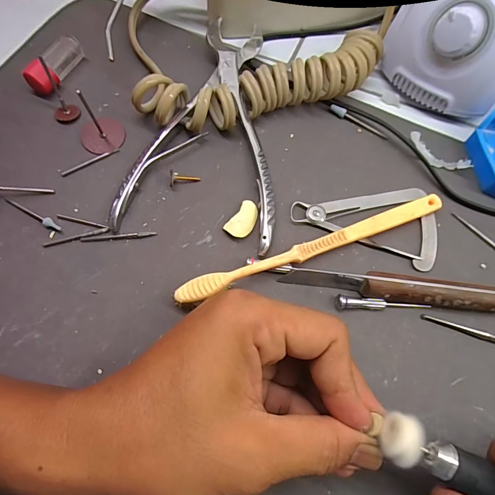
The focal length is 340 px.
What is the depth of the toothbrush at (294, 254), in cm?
22.0
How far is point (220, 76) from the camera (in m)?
0.244
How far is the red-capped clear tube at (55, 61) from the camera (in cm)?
26.9
